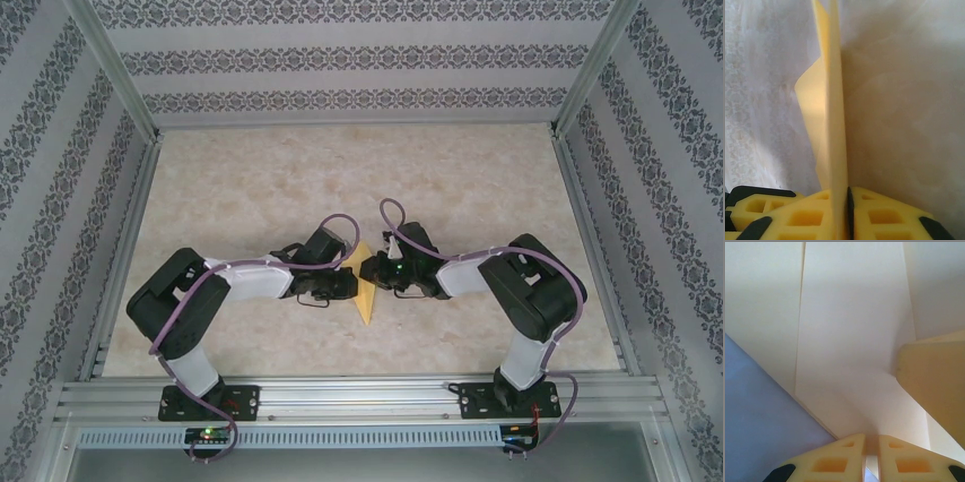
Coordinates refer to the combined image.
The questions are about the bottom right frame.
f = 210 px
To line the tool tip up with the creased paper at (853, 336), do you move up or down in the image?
up
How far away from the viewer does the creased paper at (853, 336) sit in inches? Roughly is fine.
3 inches
